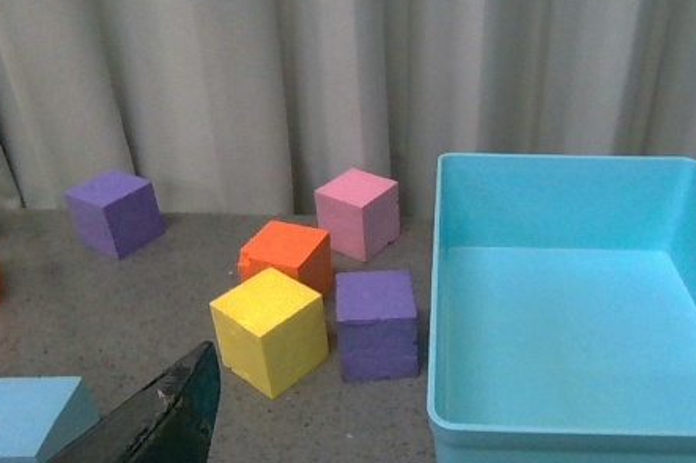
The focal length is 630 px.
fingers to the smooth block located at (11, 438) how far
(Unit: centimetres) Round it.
36
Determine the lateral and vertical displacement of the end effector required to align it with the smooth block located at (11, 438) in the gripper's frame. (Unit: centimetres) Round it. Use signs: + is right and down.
(-24, 21)
